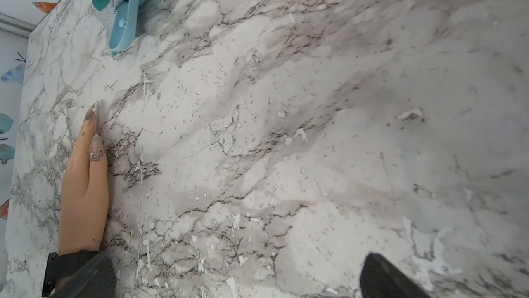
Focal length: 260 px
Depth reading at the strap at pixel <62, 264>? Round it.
Roughly 27 centimetres from the viewpoint.
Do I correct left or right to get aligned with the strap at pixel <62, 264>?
That's left.
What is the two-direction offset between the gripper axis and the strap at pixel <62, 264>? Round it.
Move 17 centimetres left and 15 centimetres down.
